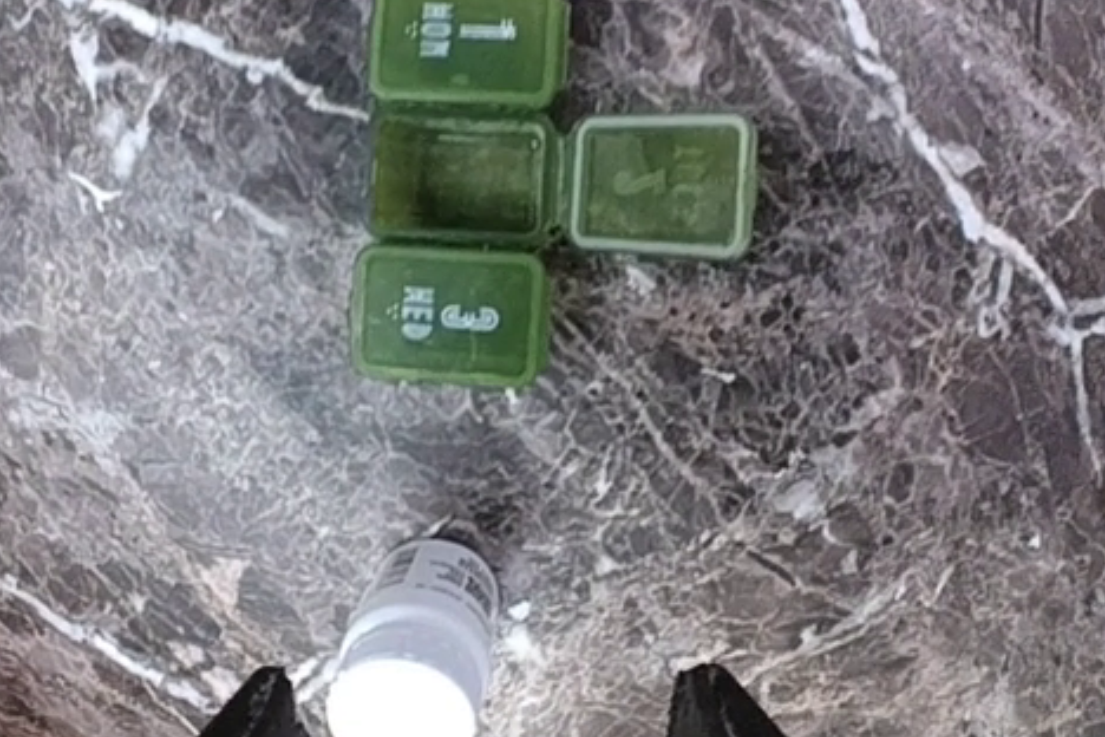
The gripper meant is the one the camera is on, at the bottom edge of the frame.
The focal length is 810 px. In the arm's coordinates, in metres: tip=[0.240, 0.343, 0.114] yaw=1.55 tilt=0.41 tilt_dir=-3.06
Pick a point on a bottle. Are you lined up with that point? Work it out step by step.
Bottle: at (416, 650)
Where the gripper would land: (508, 493)
Offset right in the picture ≈ -0.017 m
Offset up in the picture ≈ -0.016 m
Picture right, in the arm's axes = (cos(yaw), sin(yaw)) = (cos(1.55), sin(1.55)) = (0.021, 1.000)
Picture up, in the arm's axes = (-sin(yaw), cos(yaw)) = (-1.000, 0.021)
Move = offset right × picture right + offset up × picture up = -0.017 × (0.021, 1.000) + (-0.016) × (-1.000, 0.021) = (0.016, -0.017) m
New position = tip + move = (0.240, 0.343) + (0.016, -0.017) = (0.256, 0.326) m
Length of the move = √(0.016² + (-0.017)²) = 0.023 m
Lined up (within 0.02 m)? 0.023 ≥ 0.02, so no
